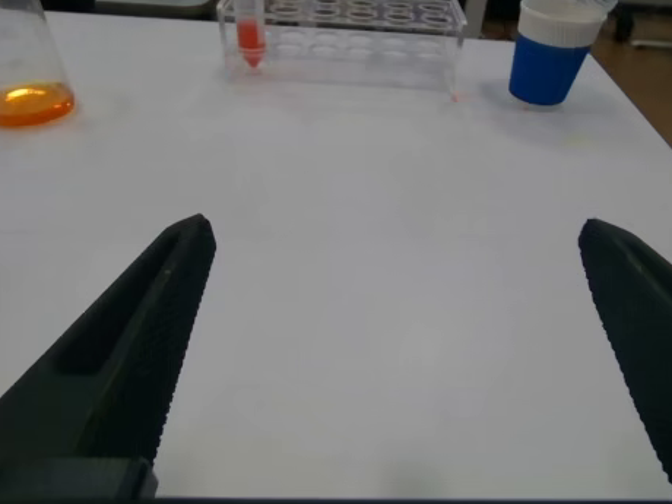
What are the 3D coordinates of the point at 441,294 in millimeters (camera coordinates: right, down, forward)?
(69, 27, 302)

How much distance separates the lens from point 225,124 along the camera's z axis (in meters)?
0.444

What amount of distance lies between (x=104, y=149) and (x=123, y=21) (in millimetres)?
310

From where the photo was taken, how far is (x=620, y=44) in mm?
2645

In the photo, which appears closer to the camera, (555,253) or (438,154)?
(555,253)

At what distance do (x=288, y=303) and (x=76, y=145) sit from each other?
0.256 meters

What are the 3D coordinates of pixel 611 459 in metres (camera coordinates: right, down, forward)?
(0.137, 0.103, 0.227)

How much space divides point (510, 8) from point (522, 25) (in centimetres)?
286.6

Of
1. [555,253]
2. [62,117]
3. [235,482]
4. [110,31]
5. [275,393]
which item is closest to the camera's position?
[235,482]

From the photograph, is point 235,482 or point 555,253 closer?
point 235,482

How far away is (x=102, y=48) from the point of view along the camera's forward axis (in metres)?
0.557

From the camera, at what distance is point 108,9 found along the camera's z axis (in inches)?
79.43

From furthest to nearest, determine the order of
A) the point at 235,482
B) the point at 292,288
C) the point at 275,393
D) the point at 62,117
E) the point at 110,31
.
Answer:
the point at 110,31 → the point at 62,117 → the point at 292,288 → the point at 275,393 → the point at 235,482

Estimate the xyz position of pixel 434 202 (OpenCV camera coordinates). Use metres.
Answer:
(0.078, -0.039, 0.369)

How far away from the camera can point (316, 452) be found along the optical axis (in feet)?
0.751

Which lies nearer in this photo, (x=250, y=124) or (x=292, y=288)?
(x=292, y=288)

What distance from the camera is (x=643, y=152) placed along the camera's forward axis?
16.98 inches

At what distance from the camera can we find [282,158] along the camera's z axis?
16.04 inches

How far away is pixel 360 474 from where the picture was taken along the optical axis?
0.222m

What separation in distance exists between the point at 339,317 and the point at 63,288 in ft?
0.561

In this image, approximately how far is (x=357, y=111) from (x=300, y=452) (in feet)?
1.106

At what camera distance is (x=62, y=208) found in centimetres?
35.4

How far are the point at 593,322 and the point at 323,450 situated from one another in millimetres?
184
